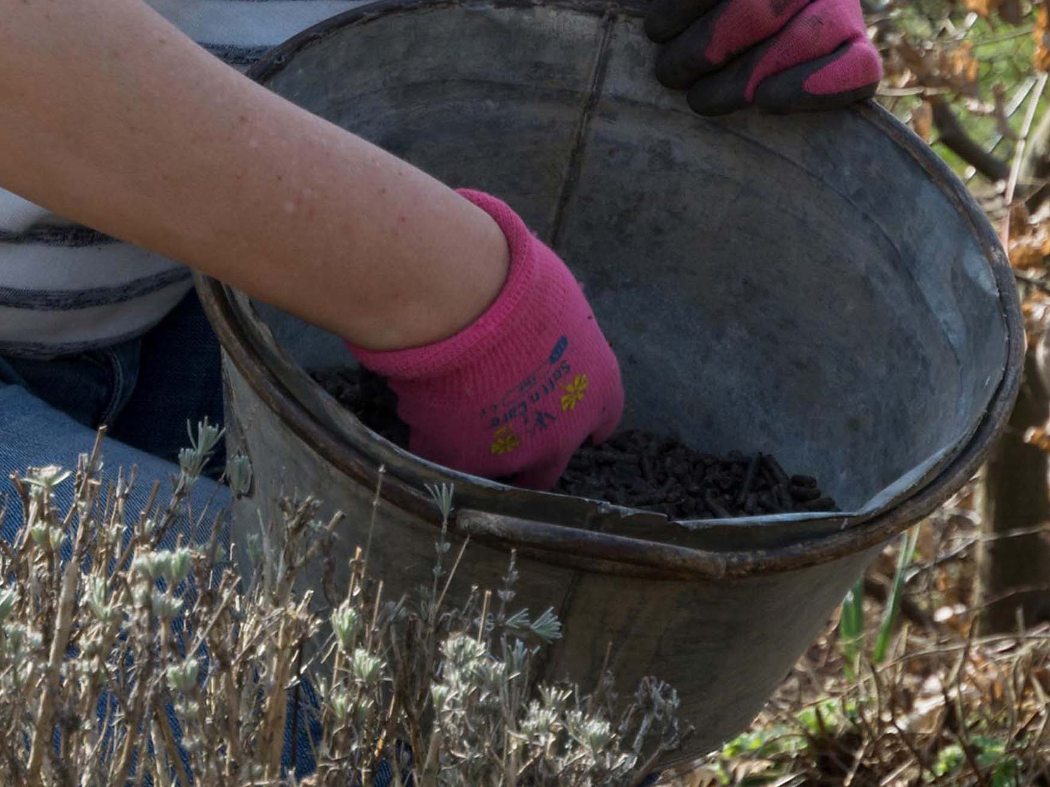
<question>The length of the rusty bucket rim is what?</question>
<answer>316 mm.</answer>
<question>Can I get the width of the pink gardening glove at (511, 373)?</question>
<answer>102 mm.</answer>
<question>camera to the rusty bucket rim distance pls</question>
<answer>808 mm.</answer>
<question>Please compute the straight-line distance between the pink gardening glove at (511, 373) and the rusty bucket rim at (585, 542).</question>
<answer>150 mm.</answer>
